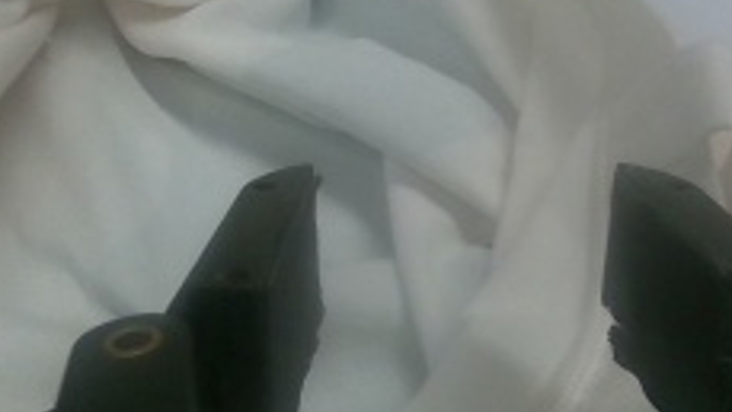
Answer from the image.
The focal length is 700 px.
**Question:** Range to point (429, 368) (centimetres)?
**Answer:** 16.5

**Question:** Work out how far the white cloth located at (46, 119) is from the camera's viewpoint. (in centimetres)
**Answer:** 21.4

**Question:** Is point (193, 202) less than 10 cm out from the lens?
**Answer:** no

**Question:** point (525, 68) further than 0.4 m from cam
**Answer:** no

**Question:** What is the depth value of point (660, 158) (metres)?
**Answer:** 0.137

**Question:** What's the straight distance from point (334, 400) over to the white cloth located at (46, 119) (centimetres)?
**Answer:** 12.3

